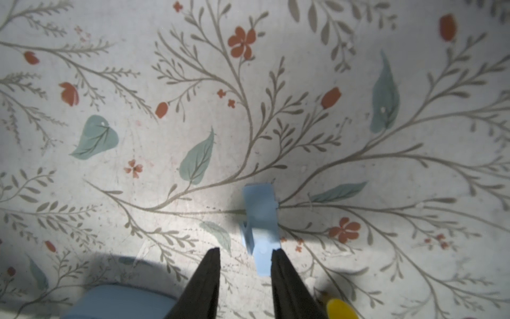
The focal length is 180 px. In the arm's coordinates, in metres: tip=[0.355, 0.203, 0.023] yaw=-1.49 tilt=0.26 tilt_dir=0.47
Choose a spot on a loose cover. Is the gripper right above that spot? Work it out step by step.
Loose cover: pixel (260, 210)
Going straight down, the gripper lands at: (251, 237)
Gap right in the image: about 0.005 m
Gap up in the image: about 0.018 m
Image right, in the arm's axes = (cos(yaw), sin(yaw)) = (cos(-1.49), sin(-1.49)) = (0.081, -0.997)
Image up, in the arm's axes = (-sin(yaw), cos(yaw)) = (0.997, 0.081)
Move = gap right * image right + gap up * image up = 0.005 * (0.081, -0.997) + 0.018 * (0.997, 0.081) = (0.018, -0.004) m
Goal = tip + move = (0.355, 0.203) + (0.018, -0.004) = (0.373, 0.199) m
Distance to move = sqrt(0.018^2 + (-0.004)^2) = 0.018 m
Lined up (within 0.02 m)? 0.018 < 0.02, so yes
